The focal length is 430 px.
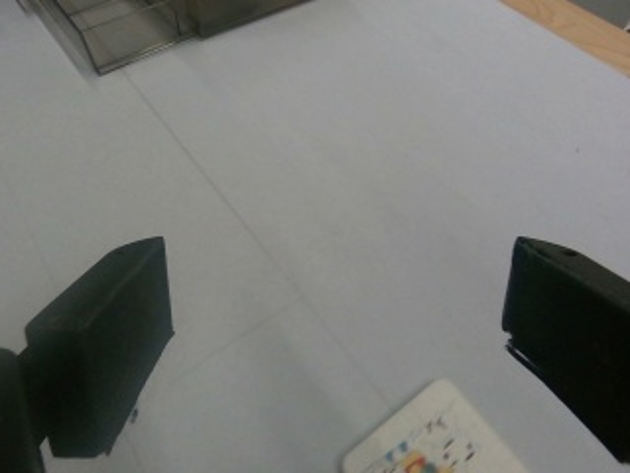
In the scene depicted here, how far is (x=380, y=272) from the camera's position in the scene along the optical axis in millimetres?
214

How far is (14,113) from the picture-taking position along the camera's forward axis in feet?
0.83

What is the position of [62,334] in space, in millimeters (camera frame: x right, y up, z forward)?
(-38, -15, 62)

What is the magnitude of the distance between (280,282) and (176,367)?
60 millimetres

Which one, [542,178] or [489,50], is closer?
[542,178]

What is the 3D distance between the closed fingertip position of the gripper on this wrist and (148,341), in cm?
4.9

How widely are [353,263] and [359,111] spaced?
111mm

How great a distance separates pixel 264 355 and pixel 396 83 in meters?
0.20

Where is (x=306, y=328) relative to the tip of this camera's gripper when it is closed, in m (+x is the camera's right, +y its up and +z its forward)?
(-0.009, -0.033, 0.083)

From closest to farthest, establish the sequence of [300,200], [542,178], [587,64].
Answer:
[300,200], [542,178], [587,64]

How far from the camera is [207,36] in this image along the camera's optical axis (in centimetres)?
30.4

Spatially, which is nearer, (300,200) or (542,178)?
(300,200)

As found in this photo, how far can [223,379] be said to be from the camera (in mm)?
180

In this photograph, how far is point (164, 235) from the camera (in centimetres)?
21.6

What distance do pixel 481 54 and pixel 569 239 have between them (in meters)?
0.16

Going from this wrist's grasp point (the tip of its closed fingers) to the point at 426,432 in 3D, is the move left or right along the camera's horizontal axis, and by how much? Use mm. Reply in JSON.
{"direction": "right", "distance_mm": 40}

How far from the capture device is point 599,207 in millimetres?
247

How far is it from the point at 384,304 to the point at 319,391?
5.1cm

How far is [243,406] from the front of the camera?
0.574 feet

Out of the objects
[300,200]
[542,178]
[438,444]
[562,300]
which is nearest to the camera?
[562,300]

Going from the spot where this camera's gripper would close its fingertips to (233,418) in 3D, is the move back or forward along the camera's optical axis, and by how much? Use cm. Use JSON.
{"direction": "forward", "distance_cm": 5.9}

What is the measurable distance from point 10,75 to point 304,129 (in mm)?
196

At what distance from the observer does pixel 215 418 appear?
171 mm

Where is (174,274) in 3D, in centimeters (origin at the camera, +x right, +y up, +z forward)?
(-6.8, -1.9, 20.4)

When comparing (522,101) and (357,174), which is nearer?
(357,174)

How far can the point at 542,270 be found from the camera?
0.09m

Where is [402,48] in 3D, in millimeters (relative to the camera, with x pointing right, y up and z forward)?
(64, 138, 315)
